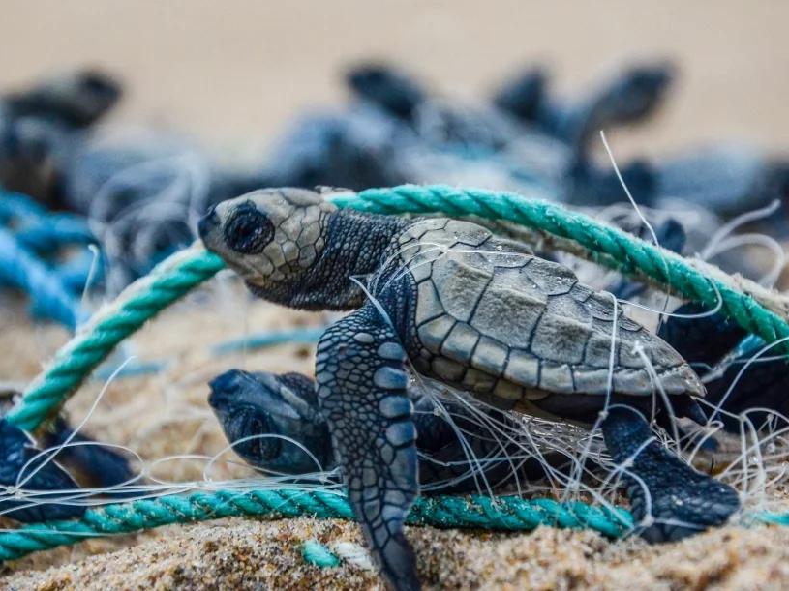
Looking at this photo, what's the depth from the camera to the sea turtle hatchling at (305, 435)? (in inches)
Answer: Roughly 7.0 inches.
